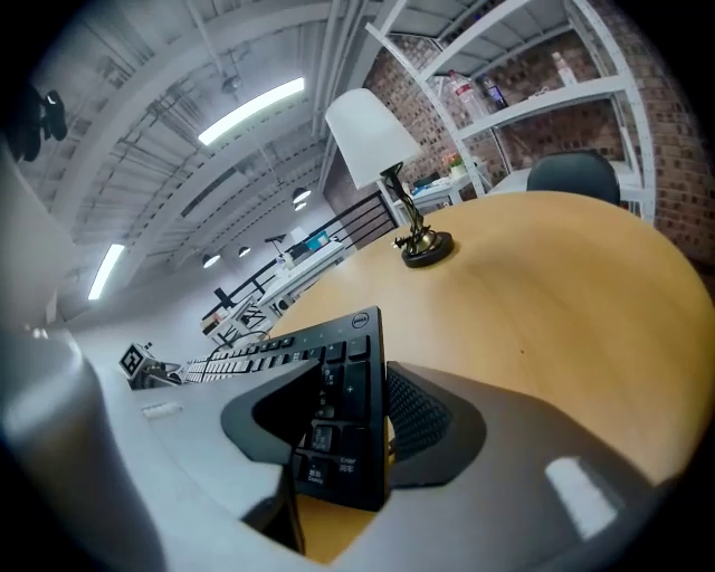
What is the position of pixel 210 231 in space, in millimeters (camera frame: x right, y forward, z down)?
(-3693, 3423, -1182)

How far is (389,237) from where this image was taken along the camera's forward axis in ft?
2.353

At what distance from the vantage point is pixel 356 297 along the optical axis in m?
0.421

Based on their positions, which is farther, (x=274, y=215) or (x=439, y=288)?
(x=274, y=215)

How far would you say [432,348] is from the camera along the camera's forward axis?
0.191 meters

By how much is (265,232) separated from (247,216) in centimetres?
79.7

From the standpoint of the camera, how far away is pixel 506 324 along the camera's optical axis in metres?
0.151

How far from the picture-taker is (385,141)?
23.9 centimetres

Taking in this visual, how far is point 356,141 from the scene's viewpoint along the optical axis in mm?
256

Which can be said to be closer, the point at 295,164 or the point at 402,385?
the point at 402,385

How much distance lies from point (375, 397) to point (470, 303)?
19.7cm

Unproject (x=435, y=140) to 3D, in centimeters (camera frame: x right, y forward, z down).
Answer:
(86.6, 141.6, -149.9)

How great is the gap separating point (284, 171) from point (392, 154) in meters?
4.436

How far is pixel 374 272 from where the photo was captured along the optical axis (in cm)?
49.1

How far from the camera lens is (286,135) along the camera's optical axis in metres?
2.561

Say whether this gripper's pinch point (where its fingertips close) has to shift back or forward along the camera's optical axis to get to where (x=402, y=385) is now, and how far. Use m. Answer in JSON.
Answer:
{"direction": "back", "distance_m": 0.030}

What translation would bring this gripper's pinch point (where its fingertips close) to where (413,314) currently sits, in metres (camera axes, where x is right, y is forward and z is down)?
(0.101, 0.153, 0.006)

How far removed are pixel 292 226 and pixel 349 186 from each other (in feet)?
7.921

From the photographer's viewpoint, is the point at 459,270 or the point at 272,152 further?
the point at 272,152

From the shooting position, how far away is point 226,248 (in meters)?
4.759

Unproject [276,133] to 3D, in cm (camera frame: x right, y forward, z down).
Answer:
(-124.2, 201.1, -228.3)

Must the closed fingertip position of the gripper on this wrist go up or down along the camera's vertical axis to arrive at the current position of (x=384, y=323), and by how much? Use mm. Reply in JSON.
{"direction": "down", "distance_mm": 25}

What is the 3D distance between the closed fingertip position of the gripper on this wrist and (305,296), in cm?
60.7

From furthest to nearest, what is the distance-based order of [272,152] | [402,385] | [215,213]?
[215,213] > [272,152] > [402,385]

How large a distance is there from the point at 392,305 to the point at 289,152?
4238mm

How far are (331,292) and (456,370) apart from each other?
45.6 cm

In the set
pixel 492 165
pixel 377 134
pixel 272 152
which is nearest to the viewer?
pixel 377 134
